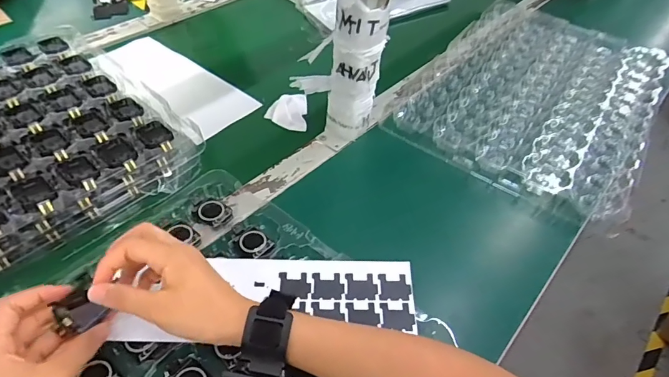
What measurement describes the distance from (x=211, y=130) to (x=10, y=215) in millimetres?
271

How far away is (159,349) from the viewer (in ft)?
1.19

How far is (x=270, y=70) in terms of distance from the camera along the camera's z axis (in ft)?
3.88

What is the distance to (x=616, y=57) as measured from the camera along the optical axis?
2.440 ft

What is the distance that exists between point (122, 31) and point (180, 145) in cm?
35.0

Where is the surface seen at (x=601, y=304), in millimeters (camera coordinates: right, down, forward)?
(880, 384, 1349)

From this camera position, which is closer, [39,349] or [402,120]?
[39,349]

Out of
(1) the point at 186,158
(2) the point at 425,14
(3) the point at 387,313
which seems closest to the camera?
(3) the point at 387,313

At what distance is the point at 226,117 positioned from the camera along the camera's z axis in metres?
0.62

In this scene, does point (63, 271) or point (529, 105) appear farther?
point (529, 105)

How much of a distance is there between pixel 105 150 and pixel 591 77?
2.503ft

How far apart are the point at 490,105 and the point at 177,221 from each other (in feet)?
1.59

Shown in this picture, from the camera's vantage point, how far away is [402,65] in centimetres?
112.8

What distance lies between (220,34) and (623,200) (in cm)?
103.2

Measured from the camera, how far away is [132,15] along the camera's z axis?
0.78 m

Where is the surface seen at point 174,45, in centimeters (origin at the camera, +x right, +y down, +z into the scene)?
(-29.9, -26.5, 79.0)

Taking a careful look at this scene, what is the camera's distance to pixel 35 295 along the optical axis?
31.5 centimetres

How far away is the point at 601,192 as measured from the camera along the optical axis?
550 millimetres

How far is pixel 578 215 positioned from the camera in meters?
0.53

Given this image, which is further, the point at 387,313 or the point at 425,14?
the point at 425,14

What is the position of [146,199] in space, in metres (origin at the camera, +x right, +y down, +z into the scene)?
(-0.221, 0.013, 0.489)

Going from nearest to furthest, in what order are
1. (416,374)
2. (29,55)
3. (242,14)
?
1. (416,374)
2. (29,55)
3. (242,14)

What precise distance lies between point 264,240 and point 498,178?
32.0cm
